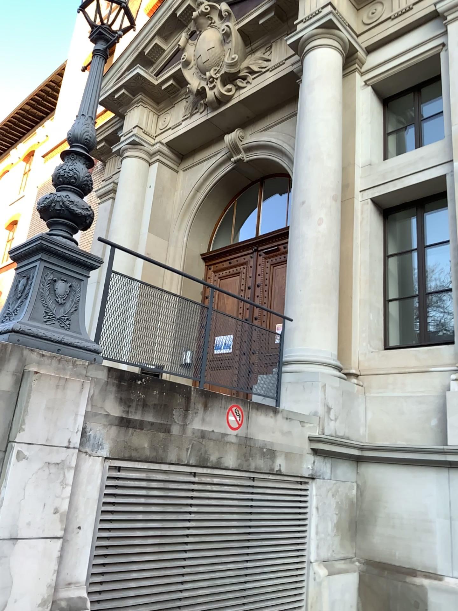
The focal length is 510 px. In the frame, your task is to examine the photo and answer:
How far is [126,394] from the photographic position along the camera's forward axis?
10.7 ft

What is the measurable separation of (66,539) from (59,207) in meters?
2.12

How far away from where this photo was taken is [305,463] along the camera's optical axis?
4559mm

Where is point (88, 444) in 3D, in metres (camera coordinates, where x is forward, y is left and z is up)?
(3.02, 0.83, -0.86)

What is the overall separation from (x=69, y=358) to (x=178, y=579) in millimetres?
1704

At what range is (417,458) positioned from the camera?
15.5 ft

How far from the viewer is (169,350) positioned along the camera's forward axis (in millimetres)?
4195

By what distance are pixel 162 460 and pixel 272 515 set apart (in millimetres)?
1282

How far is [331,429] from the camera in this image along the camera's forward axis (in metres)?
4.99

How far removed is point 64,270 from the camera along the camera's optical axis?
11.0 ft

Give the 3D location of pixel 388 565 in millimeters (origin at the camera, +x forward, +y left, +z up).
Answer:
(4598, -1457, -2417)

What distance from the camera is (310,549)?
14.6 feet

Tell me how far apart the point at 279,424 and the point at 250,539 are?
3.04 ft

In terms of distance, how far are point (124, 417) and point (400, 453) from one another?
2.86 metres

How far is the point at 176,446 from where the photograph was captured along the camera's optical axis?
11.6 ft

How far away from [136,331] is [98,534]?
147 centimetres

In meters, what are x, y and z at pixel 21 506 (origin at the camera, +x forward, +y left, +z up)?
(2.61, 1.06, -1.07)

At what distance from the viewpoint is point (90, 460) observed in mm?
3025
